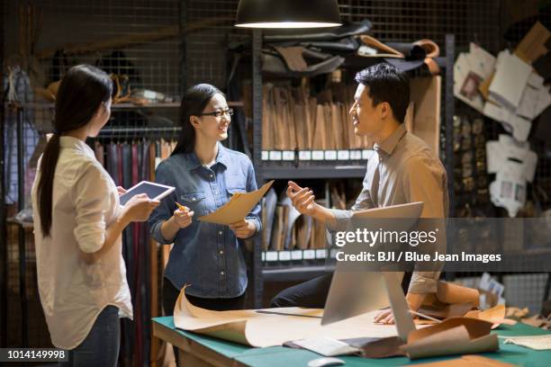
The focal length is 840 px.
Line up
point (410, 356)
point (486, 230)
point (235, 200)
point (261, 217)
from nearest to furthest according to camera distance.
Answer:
point (410, 356), point (235, 200), point (261, 217), point (486, 230)

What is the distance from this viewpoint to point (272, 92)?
18.3 ft

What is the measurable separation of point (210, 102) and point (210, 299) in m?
0.98

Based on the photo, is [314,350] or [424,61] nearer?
[314,350]

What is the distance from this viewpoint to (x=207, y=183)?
419 cm

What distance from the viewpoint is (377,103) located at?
3.92m

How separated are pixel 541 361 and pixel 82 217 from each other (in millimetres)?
1693

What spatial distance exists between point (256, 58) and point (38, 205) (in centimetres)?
249

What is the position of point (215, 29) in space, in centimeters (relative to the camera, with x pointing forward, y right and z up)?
(704, -50, 130)

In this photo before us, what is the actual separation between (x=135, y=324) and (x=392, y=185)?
251 cm

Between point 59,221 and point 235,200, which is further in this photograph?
point 235,200

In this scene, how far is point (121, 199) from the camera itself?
3.50m

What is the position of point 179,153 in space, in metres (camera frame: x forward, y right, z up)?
(4.27, -0.49, 0.15)

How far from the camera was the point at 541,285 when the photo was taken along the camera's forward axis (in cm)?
735

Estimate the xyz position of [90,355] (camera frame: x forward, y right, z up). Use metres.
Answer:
(3.08, -0.68, -0.64)

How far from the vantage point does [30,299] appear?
6484 mm

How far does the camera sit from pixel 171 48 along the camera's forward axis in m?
7.39

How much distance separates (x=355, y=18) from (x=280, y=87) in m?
1.47

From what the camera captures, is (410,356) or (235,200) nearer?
(410,356)

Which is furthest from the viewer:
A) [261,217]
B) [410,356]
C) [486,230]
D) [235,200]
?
[486,230]

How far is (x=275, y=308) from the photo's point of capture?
3.98 meters

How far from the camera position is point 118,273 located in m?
3.20

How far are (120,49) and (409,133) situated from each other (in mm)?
3434
